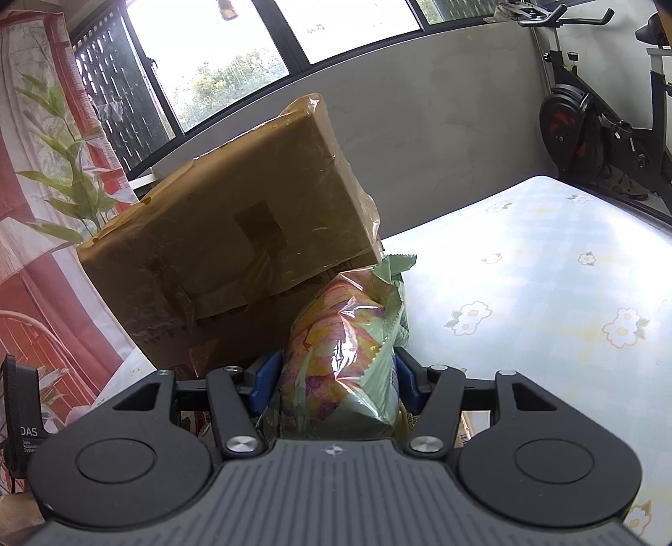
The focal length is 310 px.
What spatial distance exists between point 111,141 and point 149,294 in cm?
192.2

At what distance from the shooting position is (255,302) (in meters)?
0.27

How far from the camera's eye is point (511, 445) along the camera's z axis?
0.166ft

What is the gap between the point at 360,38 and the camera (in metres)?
1.32

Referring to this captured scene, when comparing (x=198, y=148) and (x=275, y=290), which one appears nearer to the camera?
(x=275, y=290)

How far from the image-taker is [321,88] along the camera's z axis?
1.32 m

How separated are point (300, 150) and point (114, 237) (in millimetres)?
195

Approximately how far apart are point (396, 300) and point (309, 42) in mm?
1734

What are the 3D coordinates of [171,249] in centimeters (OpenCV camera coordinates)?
(-14.2, -2.5, 24.9)

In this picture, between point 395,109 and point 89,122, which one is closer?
point 89,122

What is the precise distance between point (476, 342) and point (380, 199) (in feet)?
4.64

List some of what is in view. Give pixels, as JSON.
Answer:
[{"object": "large green rice-cracker bag", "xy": [345, 349]}, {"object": "exercise bike", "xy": [605, 122]}]

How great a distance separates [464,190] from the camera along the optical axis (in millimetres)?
1573

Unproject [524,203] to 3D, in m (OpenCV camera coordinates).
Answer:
(0.287, -0.111, 0.402)

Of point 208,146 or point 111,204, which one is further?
point 208,146

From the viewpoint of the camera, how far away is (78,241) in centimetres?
58.5

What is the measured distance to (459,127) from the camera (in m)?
1.42

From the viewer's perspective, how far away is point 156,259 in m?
0.26
